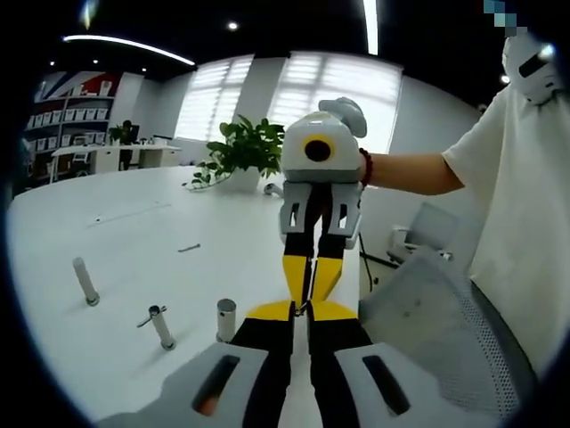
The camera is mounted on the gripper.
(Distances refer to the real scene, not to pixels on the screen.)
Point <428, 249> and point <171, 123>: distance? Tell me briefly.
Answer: Straight-line distance, point <428, 249> to point <171, 123>: 15.6 ft.
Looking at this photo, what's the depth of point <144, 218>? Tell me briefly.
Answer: The range from the camera to point <144, 218> is 1.2 ft.
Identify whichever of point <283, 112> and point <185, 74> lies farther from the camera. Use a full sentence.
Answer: Of point <283, 112> and point <185, 74>, the more distant from the viewpoint is point <185, 74>.
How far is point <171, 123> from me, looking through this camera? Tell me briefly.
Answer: Measured from the camera, point <171, 123> is 10.4 ft away.
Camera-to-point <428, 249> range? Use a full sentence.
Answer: The estimated depth of point <428, 249> from the camera is 0.8 ft.
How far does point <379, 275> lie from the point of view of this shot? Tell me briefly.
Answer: Looking through the camera, point <379, 275> is about 6.6 ft away.
